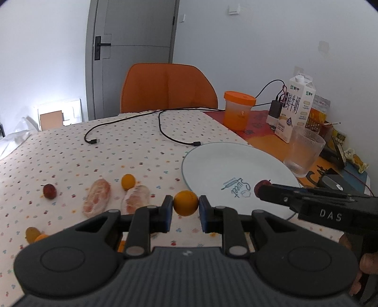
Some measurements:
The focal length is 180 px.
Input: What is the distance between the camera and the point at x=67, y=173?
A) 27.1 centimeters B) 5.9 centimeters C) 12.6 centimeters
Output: A)
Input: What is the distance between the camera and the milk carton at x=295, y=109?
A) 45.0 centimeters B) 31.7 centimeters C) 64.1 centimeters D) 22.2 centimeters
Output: A)
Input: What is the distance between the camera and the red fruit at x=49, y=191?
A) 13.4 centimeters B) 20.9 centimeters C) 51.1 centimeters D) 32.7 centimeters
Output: B)
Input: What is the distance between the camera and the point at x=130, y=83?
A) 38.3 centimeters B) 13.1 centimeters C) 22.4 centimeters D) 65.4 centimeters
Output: D)
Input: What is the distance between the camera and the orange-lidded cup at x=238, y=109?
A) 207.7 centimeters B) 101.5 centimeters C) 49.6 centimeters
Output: C)
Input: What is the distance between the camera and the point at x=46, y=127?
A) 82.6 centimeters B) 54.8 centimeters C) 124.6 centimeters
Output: C)
